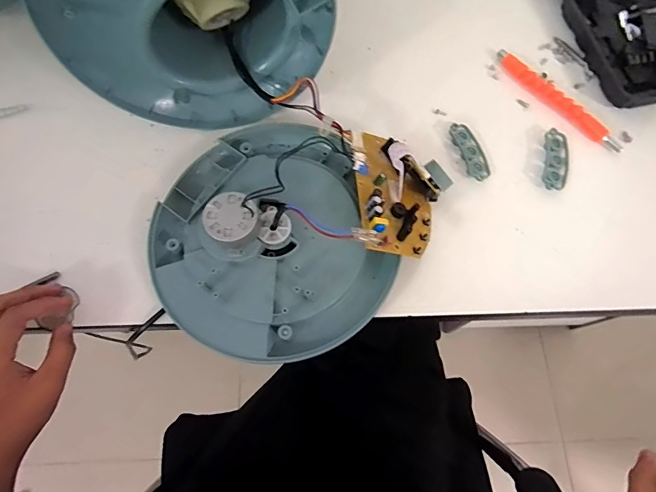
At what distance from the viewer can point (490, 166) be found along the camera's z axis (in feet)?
1.45

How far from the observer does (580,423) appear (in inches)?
38.72

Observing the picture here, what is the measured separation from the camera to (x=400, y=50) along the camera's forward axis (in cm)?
50.0

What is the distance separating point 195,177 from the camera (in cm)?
44.1

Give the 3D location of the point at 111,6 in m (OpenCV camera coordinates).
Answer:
(-0.188, -0.208, 0.364)

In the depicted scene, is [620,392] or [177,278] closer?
[177,278]

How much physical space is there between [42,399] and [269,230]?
0.810 ft

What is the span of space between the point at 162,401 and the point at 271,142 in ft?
2.82

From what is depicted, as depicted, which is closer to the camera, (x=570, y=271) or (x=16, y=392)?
(x=16, y=392)

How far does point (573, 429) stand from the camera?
3.219ft

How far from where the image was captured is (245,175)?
432 mm

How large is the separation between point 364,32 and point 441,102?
129mm

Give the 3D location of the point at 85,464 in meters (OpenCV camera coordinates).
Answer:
(-0.558, 0.502, 0.963)

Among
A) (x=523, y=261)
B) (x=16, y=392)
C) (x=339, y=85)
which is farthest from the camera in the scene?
(x=339, y=85)

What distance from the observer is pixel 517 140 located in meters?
0.45

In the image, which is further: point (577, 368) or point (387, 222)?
point (577, 368)

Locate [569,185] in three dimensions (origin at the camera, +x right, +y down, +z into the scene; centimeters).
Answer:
(25.1, -6.3, 43.5)

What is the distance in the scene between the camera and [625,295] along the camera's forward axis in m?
0.43

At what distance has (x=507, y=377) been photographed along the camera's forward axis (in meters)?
1.06

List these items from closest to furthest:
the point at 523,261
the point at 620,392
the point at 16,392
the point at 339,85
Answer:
1. the point at 16,392
2. the point at 523,261
3. the point at 339,85
4. the point at 620,392

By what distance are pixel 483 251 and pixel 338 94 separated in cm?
23.8

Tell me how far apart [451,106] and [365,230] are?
0.711 feet

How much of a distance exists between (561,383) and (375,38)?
942 millimetres
